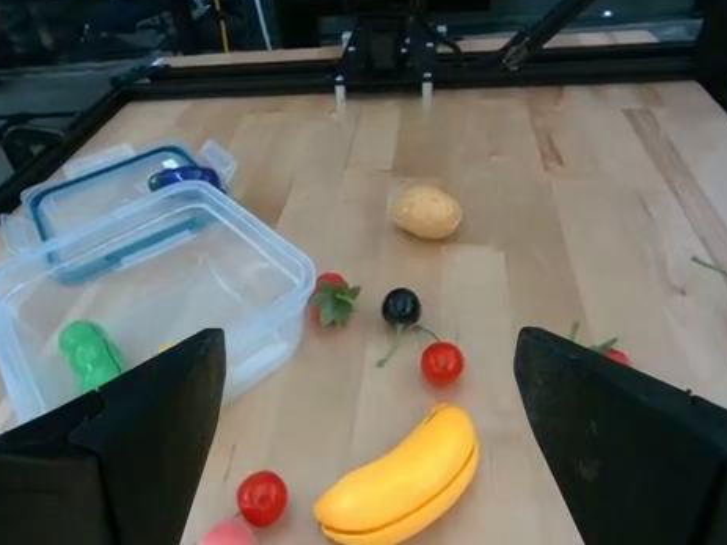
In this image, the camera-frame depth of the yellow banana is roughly 22.8 cm.
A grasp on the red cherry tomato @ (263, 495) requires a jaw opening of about 2.4 cm.
